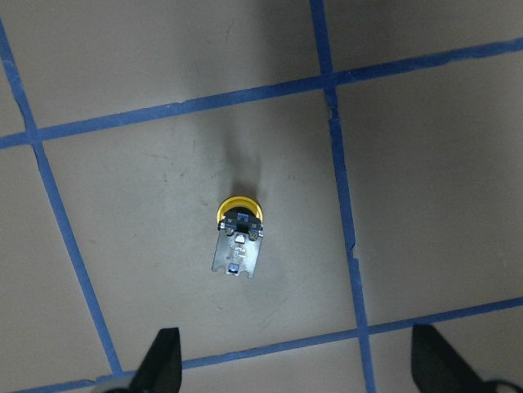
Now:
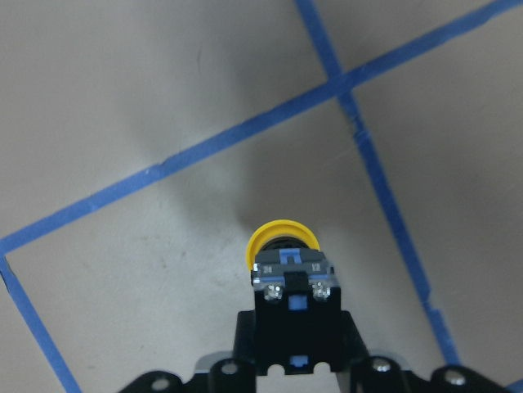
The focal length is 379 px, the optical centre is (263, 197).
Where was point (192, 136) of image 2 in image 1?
[209, 88]
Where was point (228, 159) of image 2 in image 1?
[232, 113]
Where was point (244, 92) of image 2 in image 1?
[257, 66]
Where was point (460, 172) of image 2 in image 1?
[395, 166]
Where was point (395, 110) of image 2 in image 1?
[363, 110]
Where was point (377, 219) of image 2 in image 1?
[328, 185]
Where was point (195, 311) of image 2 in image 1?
[180, 219]
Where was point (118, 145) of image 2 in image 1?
[151, 80]
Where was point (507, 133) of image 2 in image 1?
[435, 147]
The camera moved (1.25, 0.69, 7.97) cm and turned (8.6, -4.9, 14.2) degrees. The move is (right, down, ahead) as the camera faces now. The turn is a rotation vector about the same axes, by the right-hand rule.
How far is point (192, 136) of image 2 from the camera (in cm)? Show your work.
In image 1: (209, 88)
Lens distortion: small
With the camera's turn undone = (209, 88) rotated by (-8.6, 4.9, -14.2) degrees = (225, 160)
Disparity in x = 225 − 192 = 33 px
Pixels from centre = 225 − 263 = -38 px
Depth = (focal length × move right − pixels from centre × move ahead) ÷ disparity = (379 × 1.25 − (-38) × 7.97) ÷ 33 = (473.75 − (-302.86)) ÷ 33 = 776.61 ÷ 33 = 23.5 cm
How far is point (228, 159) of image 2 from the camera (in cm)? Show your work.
In image 1: (232, 113)
Lens distortion: small
With the camera's turn undone = (232, 113) rotated by (-8.6, 4.9, -14.2) degrees = (252, 177)
Disparity in x = 252 − 228 = 24 px
Pixels from centre = 252 − 263 = -11 px
Depth = (focal length × move right − pixels from centre × move ahead) ÷ disparity = (379 × 1.25 − (-11) × 7.97) ÷ 24 = (473.75 − (-87.67)) ÷ 24 = 561.42 ÷ 24 = 23.4 cm
